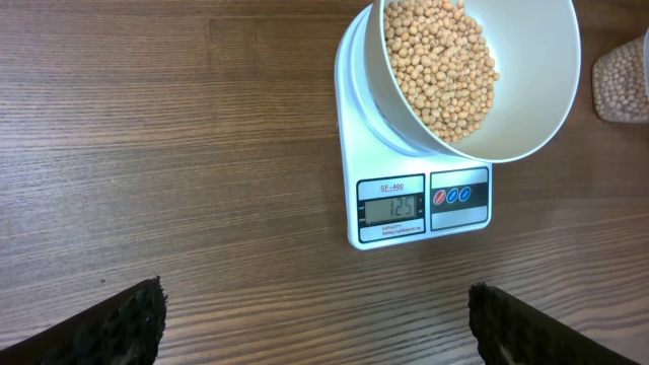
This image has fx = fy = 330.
Work out how far the white bowl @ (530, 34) is from the camera's viewpoint. In cm, please.
about 27 centimeters
distance from fingertips to the white kitchen scale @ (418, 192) (cm)?
about 22 centimeters
Sideways and up-down adjustment to point the claw at the white bowl (cm)?
17 centimeters right, 6 centimeters up
